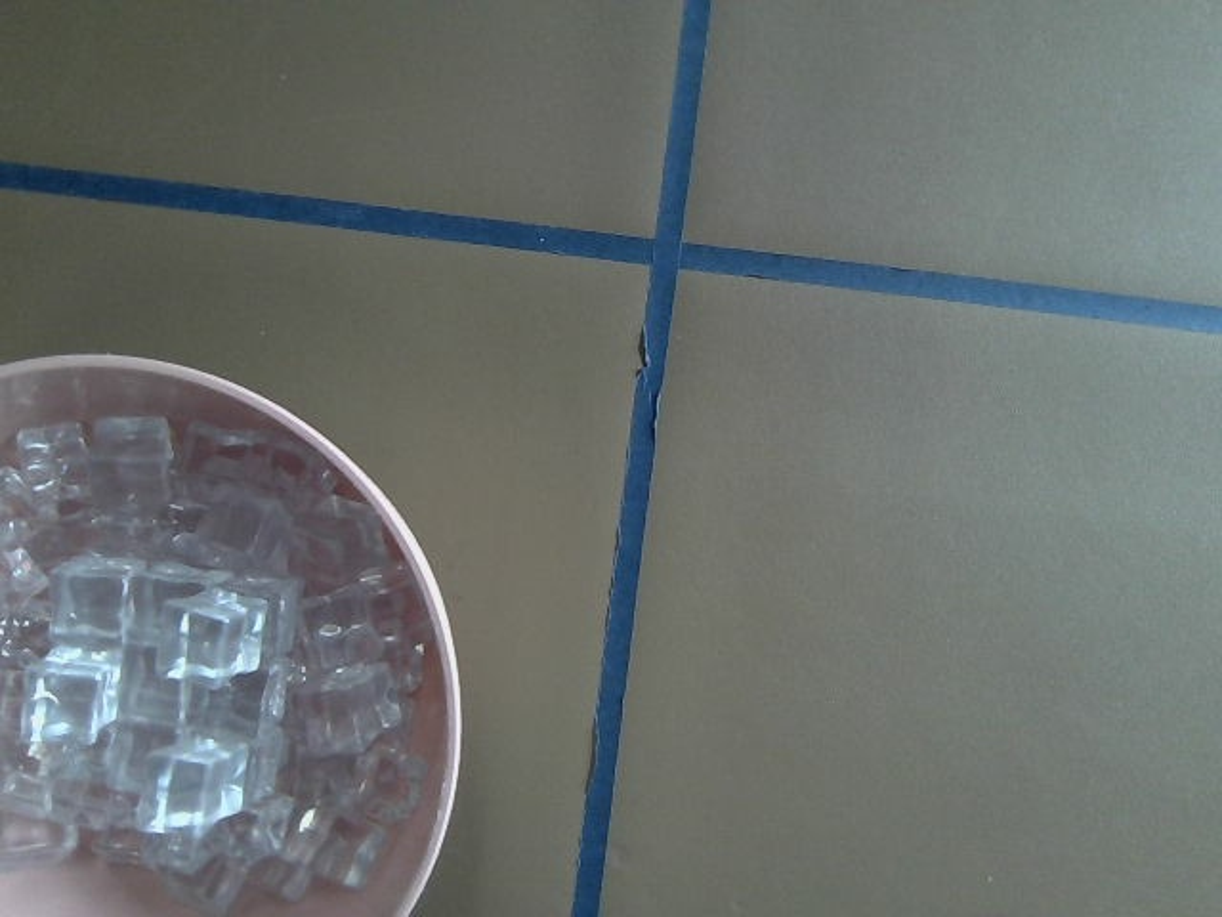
Is the ice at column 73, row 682 lost if only the left half of the frame is kept?

No

Of the right or left border of the picture, which does the pink bowl at column 48, row 390 sit away from?

Right

